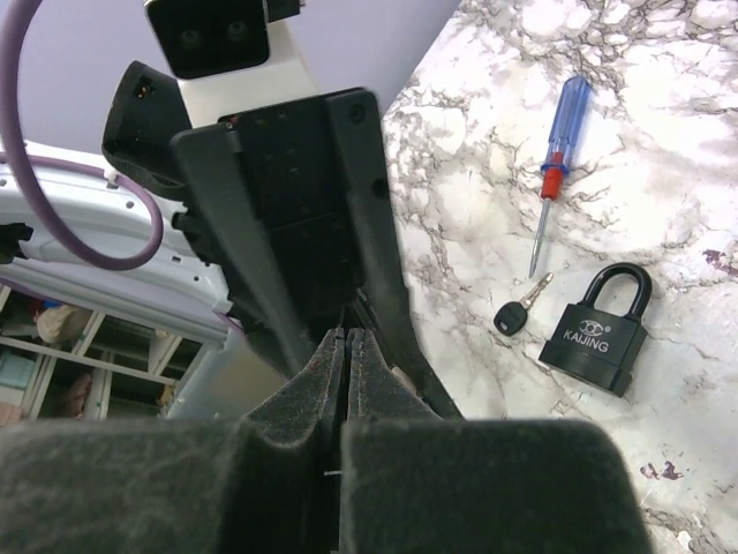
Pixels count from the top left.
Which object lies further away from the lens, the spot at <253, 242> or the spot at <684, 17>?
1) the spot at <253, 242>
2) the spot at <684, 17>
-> 2
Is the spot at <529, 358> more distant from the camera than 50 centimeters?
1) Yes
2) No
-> 2
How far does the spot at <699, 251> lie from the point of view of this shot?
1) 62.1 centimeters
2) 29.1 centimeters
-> 2
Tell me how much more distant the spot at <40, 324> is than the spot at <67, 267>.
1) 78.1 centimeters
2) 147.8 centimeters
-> 2
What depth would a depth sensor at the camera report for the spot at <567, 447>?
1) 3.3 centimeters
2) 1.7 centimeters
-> 1
